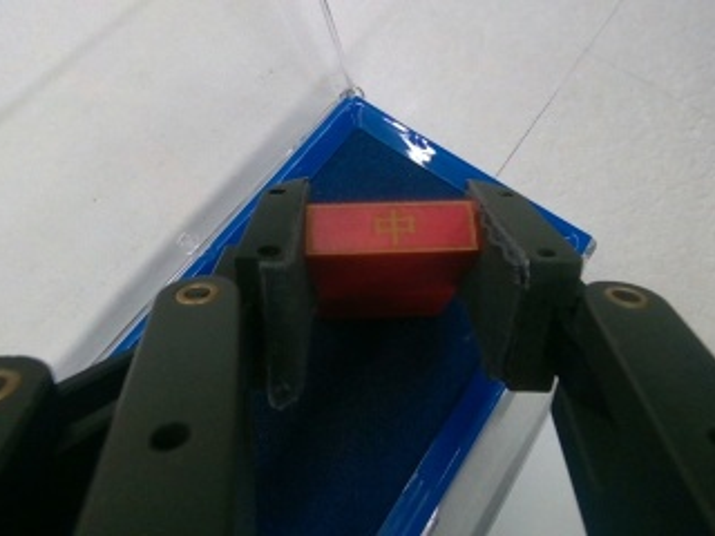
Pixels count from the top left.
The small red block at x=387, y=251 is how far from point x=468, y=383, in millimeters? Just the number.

54

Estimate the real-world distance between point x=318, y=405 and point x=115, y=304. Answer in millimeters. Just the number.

67

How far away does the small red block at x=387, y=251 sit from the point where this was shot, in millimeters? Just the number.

80

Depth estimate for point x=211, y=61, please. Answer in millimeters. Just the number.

172

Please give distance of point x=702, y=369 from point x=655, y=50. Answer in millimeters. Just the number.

171

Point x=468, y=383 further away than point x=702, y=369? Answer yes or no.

Yes

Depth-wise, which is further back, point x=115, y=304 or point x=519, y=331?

point x=115, y=304

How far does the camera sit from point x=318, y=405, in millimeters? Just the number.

116

